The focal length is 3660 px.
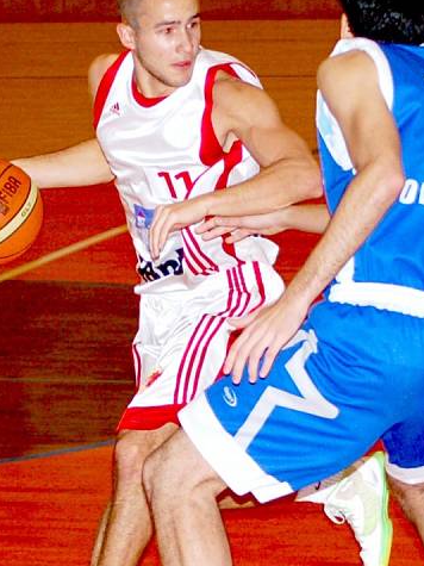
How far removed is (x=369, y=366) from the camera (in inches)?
272

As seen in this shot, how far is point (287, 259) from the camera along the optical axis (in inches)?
657

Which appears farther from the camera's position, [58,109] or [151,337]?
[58,109]

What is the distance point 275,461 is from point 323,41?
2448 cm

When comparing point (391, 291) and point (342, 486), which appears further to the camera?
point (342, 486)

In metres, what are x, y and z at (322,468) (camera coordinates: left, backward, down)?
(-0.21, -7.01, 0.36)

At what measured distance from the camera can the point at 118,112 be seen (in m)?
9.04

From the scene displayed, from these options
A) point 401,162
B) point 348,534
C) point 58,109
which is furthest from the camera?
point 58,109

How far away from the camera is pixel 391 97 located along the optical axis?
6.96 meters

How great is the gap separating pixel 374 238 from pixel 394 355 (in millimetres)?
251

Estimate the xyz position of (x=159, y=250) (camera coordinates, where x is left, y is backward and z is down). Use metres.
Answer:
(0.11, -7.67, -0.07)

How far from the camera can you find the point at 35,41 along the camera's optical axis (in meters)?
32.9

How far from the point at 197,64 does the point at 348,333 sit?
2.20 m

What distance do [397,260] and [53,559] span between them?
3.03m

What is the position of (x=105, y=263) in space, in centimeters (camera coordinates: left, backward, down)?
(50, -1704, -9)

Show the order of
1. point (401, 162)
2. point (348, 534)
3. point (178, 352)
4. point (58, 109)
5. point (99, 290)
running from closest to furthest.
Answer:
point (401, 162) < point (178, 352) < point (348, 534) < point (99, 290) < point (58, 109)

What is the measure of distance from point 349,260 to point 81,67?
2278 centimetres

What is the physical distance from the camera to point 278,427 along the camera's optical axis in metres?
6.94

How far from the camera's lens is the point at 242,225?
27.1 ft

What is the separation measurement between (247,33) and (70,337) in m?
18.1

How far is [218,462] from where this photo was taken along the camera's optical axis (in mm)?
6912

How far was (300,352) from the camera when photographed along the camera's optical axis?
704 cm

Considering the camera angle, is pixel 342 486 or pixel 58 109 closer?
pixel 342 486
